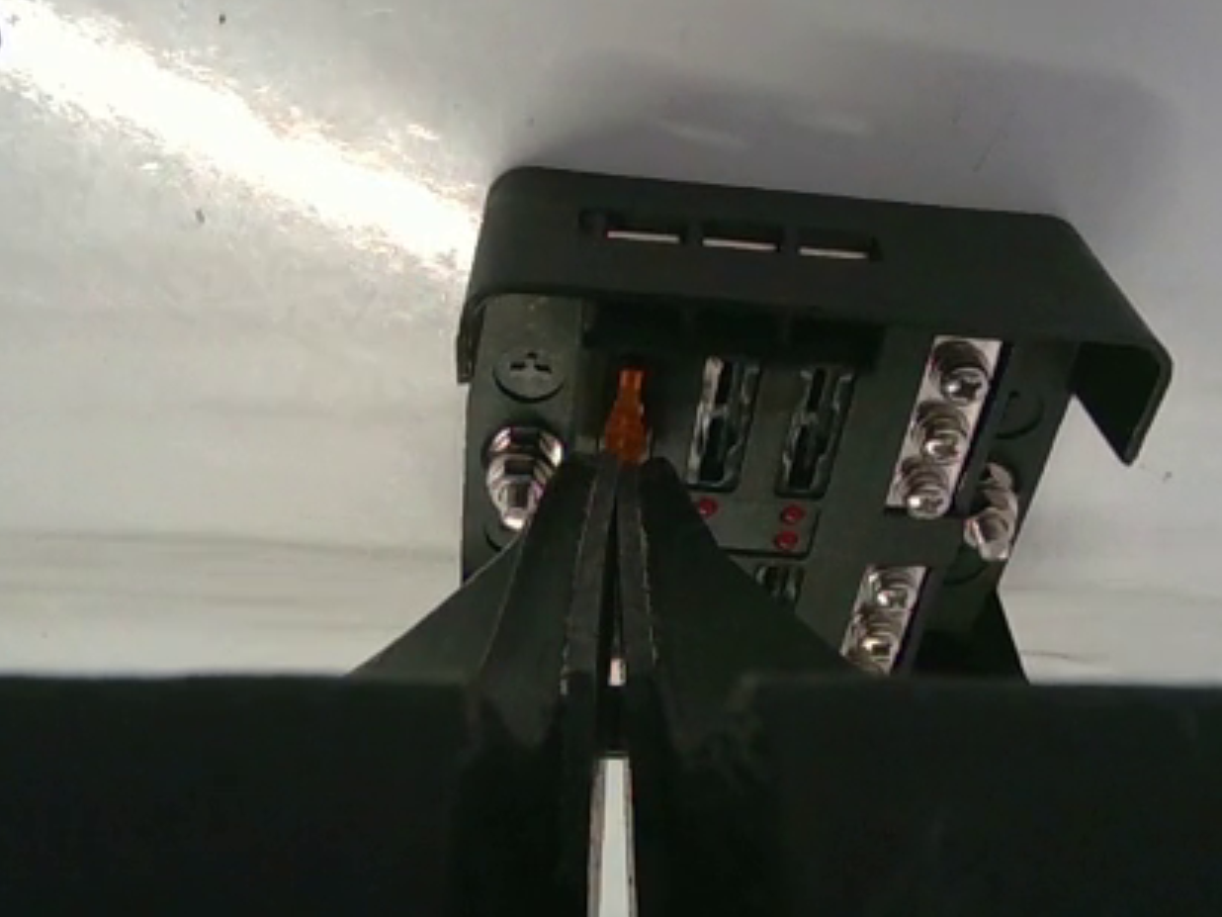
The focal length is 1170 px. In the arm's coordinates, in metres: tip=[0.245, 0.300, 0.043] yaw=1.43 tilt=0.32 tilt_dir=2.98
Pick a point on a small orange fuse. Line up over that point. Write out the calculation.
Small orange fuse: pixel (624, 434)
Spot straight below the gripper: (594, 435)
Offset right in the image ≈ 0.004 m
Offset up in the image ≈ 0.003 m
Image right, in the arm's axes = (cos(yaw), sin(yaw)) = (cos(1.43), sin(1.43)) = (0.140, 0.990)
Image up, in the arm's axes = (-sin(yaw), cos(yaw)) = (-0.990, 0.140)
Move = offset right · image right + offset up · image up = 0.004 · (0.140, 0.990) + 0.003 · (-0.990, 0.140) = (-0.002, 0.004) m
New position = tip + move = (0.245, 0.300) + (-0.002, 0.004) = (0.243, 0.304) m
Distance to move = √((-0.002)² + 0.004²) = 0.004 m
Lined up before moving (within 0.02 m)? 0.004 < 0.02, so yes
